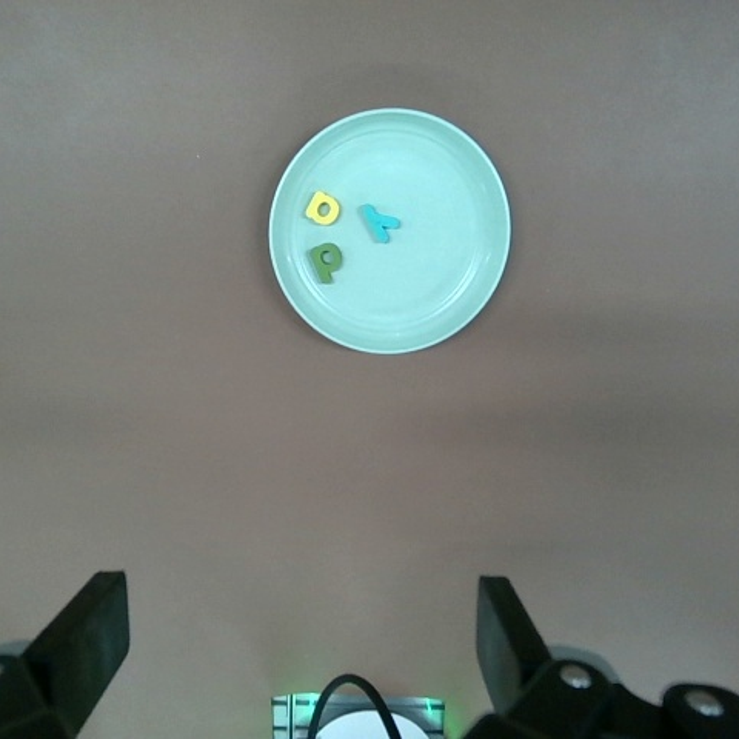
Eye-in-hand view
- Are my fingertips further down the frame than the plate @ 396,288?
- Yes.
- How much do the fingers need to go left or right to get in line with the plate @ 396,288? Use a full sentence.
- Measured left/right from the fingertips, the plate @ 396,288 sits 5.7 centimetres to the right.
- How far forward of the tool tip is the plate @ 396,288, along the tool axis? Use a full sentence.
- To be level with the plate @ 396,288, the gripper must still advance 37.2 centimetres.
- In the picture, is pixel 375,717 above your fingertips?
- No.
